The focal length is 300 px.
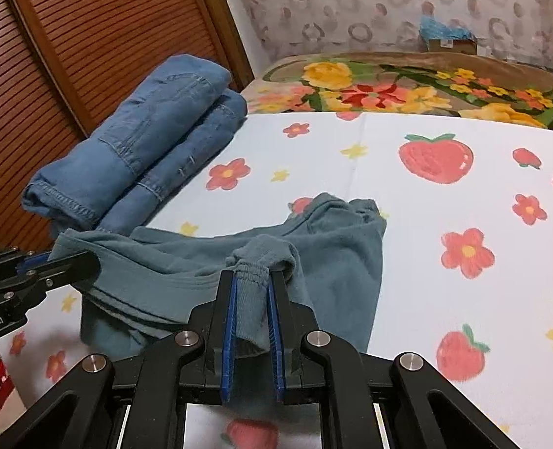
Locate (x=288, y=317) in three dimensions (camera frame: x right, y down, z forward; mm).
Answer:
(4, 29, 93)

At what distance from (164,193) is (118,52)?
2.433 ft

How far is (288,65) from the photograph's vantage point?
1196 millimetres

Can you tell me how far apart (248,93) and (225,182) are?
92.1 cm

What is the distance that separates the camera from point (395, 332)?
6.87 inches

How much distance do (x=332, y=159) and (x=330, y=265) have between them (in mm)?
149

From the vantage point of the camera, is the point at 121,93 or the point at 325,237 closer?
the point at 325,237

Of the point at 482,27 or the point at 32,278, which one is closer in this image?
the point at 32,278

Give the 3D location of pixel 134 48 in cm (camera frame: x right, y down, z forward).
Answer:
(-45.3, -56.9, 79.2)

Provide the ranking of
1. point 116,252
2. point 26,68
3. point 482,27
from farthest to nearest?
point 482,27 > point 26,68 > point 116,252

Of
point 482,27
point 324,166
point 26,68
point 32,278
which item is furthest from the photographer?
point 482,27

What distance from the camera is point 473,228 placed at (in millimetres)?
205

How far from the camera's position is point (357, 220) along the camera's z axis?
0.716 ft

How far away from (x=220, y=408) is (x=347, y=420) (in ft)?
0.472

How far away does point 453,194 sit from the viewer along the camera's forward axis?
23.3 cm

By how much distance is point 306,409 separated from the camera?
15.5cm

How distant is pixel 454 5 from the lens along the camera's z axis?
1.187m

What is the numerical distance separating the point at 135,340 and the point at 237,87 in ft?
4.428

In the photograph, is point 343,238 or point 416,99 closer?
point 343,238

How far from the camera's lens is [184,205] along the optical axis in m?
0.323

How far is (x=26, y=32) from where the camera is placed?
1.575ft

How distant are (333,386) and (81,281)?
0.190m

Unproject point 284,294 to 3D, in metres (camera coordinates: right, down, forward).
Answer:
(0.003, 0.025, 0.106)
